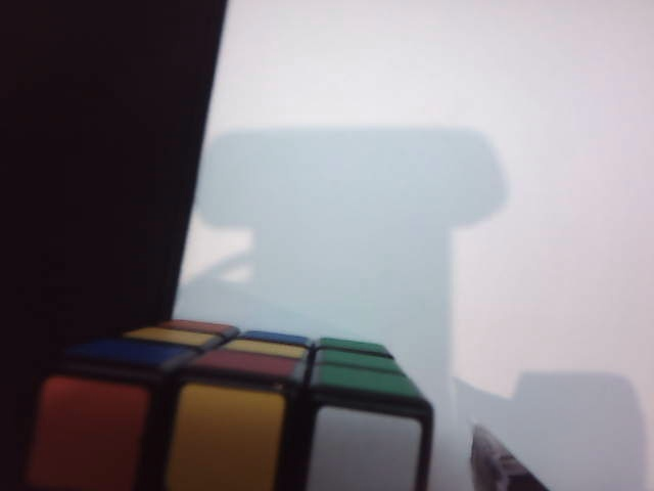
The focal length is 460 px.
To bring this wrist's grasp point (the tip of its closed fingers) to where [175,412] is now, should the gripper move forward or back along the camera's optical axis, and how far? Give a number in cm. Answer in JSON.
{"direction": "back", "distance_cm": 2.4}

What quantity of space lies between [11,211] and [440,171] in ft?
0.402

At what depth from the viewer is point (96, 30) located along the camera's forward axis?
137 millimetres

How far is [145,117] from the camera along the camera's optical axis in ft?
0.442

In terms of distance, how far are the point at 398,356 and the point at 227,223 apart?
62mm

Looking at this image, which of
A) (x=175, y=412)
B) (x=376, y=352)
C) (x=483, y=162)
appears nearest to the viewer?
(x=175, y=412)

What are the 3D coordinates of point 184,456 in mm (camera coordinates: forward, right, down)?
(70, -22, 32)

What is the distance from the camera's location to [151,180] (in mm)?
133

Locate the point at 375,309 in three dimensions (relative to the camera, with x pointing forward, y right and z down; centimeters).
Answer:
(13.2, 1.2, 1.9)

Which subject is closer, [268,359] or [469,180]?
[268,359]

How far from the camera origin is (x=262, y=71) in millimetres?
138

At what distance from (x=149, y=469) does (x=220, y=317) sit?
6.3cm

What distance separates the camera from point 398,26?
0.458 ft

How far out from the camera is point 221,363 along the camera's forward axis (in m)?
0.080

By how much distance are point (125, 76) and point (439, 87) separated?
9.2 cm

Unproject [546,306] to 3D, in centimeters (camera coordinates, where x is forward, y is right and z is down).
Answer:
(13.2, 6.0, 1.8)

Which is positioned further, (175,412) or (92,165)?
(92,165)

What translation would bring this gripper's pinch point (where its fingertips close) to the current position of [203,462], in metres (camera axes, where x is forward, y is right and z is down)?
(-0.026, -0.010, -0.004)

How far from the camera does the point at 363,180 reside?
0.135 metres

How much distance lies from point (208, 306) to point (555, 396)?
100 mm

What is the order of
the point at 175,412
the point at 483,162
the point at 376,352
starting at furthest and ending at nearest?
the point at 483,162 > the point at 376,352 > the point at 175,412

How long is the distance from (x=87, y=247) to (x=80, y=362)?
0.219 feet

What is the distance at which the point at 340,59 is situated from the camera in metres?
0.139

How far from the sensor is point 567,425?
5.06 inches

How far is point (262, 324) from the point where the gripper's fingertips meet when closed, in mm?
40

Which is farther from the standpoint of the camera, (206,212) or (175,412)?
(206,212)

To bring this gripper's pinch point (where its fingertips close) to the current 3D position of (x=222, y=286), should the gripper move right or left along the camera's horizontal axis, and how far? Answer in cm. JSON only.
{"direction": "left", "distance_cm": 2.3}
